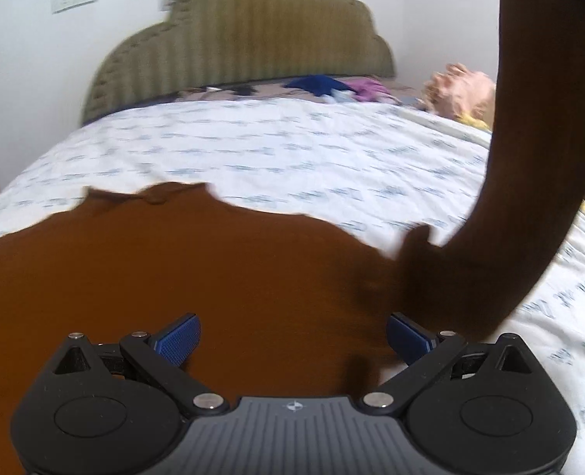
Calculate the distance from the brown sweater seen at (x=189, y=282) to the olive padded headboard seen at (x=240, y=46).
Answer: 125.4 cm.
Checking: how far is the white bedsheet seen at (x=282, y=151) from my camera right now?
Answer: 41.5 cm.
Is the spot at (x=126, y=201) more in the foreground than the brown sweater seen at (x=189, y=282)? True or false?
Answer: False.
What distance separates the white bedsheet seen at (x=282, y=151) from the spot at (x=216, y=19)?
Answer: 99.3 cm.
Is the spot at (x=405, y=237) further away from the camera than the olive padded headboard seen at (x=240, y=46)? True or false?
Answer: False.
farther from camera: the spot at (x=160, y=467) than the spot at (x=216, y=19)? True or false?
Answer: False.
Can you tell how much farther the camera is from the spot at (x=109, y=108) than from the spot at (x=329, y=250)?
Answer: 60.2 cm.
